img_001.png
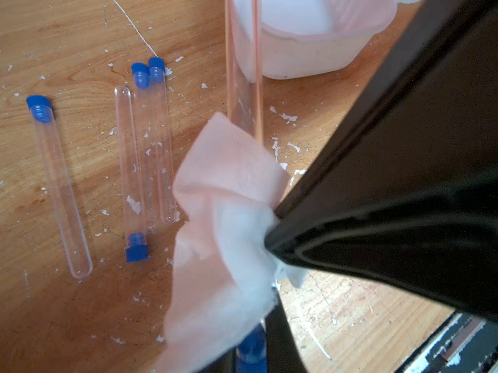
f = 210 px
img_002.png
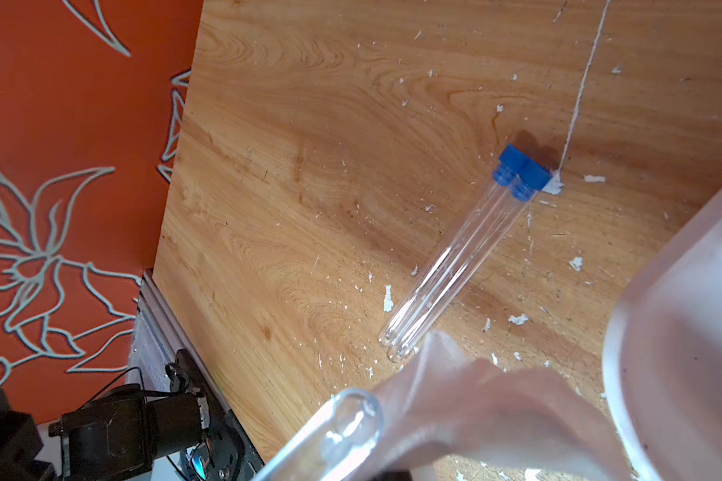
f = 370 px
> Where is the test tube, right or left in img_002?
Right.
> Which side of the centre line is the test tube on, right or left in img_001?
Left.
